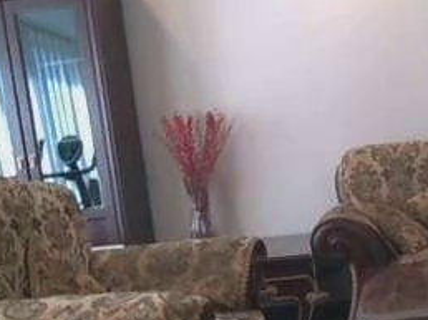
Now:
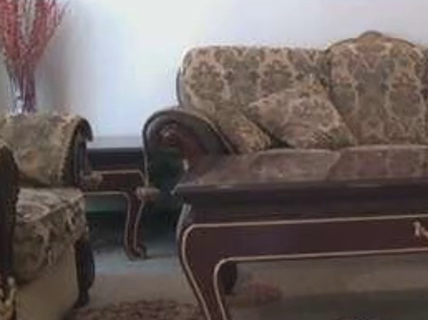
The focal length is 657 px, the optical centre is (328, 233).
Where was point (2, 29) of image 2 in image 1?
[179, 149]
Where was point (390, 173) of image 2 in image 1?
out of view
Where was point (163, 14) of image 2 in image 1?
[319, 118]
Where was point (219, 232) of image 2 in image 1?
out of view
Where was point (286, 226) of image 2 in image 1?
out of view
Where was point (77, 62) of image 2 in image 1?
[244, 170]
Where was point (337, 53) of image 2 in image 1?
out of view
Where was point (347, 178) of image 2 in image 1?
out of view
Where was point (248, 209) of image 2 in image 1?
out of view
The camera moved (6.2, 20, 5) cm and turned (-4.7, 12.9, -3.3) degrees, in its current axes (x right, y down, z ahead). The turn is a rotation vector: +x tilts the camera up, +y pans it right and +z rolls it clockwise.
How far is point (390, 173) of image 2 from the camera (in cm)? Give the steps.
In image 1: out of view, so can't triangulate
Depth by eye ≈ 178.8 cm
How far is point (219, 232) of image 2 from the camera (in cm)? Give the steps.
In image 1: out of view, so can't triangulate
Depth by eye ≈ 166.1 cm
